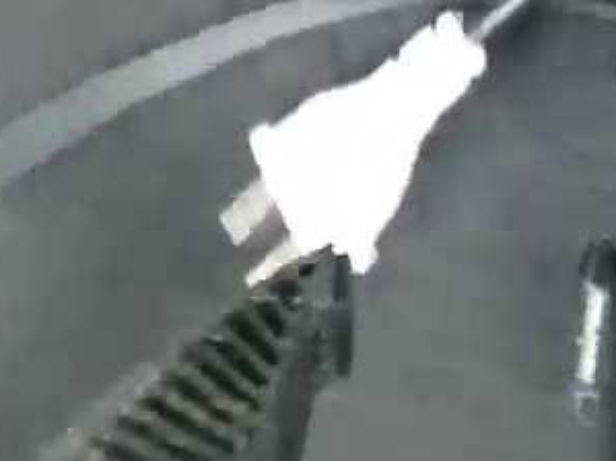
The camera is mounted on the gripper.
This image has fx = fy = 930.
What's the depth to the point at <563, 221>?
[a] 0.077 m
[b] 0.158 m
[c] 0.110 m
b
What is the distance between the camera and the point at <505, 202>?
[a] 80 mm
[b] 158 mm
b
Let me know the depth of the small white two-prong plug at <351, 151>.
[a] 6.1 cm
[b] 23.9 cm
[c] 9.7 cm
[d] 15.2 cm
d
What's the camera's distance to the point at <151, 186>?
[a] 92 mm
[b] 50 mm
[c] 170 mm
c
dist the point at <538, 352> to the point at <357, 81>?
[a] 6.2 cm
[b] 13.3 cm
a
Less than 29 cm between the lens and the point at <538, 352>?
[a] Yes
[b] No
a
